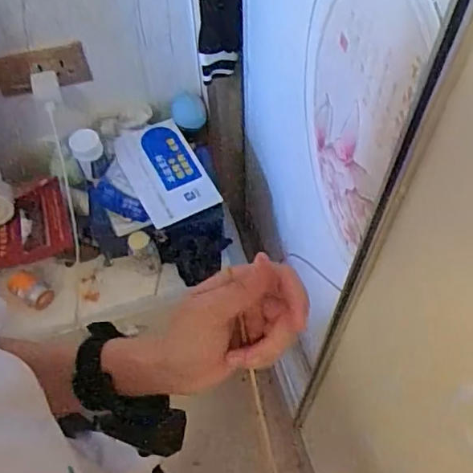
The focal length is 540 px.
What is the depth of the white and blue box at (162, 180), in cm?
99.3
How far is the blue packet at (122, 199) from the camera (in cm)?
96.3
